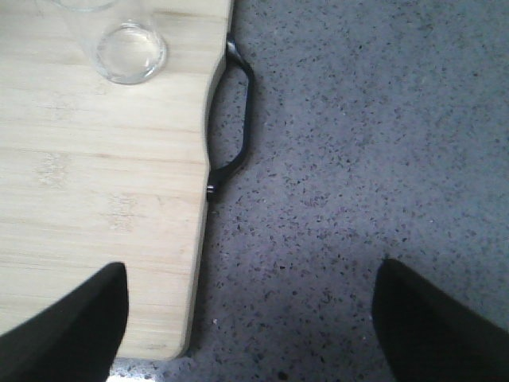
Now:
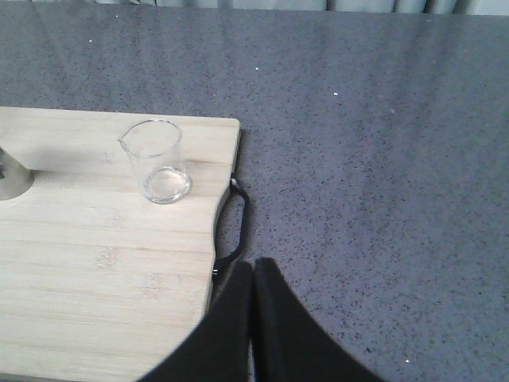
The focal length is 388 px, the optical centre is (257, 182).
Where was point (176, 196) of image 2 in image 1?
[146, 73]
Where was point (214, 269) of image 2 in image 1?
[208, 185]
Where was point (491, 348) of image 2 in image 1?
out of view
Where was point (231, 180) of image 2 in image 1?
[228, 44]
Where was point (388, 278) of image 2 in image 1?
[448, 193]
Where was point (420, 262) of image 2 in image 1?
[493, 168]
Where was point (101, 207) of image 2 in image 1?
[36, 89]
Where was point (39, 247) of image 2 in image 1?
out of view
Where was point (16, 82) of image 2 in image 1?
out of view
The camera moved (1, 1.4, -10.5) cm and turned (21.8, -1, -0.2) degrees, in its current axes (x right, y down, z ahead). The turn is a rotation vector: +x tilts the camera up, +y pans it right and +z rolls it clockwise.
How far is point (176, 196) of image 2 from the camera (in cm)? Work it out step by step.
Match in image 1: (146, 73)
Lens distortion: small
With the camera's turn undone = (146, 73) rotated by (-21.8, 1, 0.2) degrees = (157, 223)
Disparity in y = 223 - 196 = 27 px
Pixels from centre = 223 - 182 = 41 px
Depth = (focal length · move down - pixels from centre · move ahead) / disparity = (388 · 1.4 - 41 · (-10.5)) / 27 = (543.2 - (-430.5)) / 27 = 973.7 / 27 = 36.1 cm
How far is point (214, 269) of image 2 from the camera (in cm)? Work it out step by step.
Match in image 1: (208, 185)
Lens distortion: small
With the camera's turn undone = (208, 185) rotated by (-21.8, 1, 0.2) degrees = (211, 340)
Disparity in y = 340 - 269 = 71 px
Pixels from centre = 340 - 182 = 158 px
Depth = (focal length · move down - pixels from centre · move ahead) / disparity = (388 · 1.4 - 158 · (-10.5)) / 71 = (543.2 - (-1659)) / 71 = 2202.2 / 71 = 31.0 cm
